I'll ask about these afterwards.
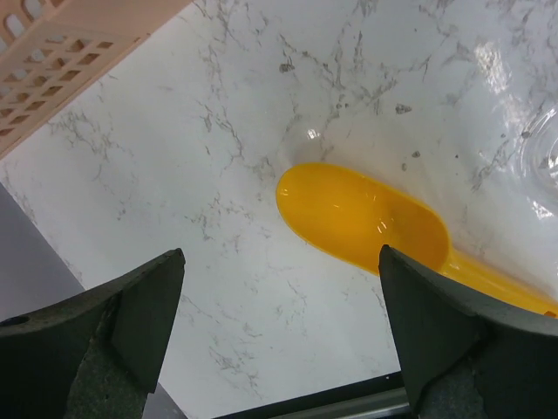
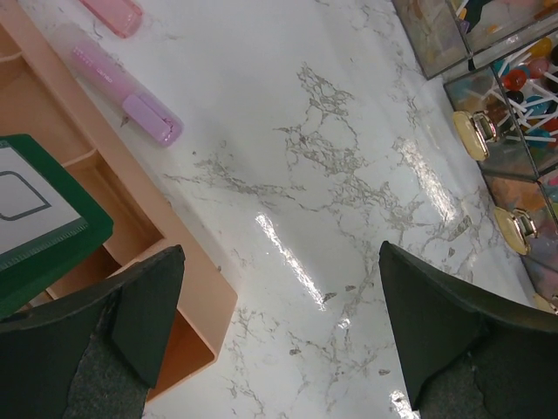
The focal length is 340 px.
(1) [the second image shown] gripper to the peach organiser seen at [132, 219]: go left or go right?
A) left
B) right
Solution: A)
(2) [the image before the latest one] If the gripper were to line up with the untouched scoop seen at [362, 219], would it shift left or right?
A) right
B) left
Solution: A)
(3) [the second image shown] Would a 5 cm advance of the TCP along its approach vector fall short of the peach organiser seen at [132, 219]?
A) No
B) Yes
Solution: B)
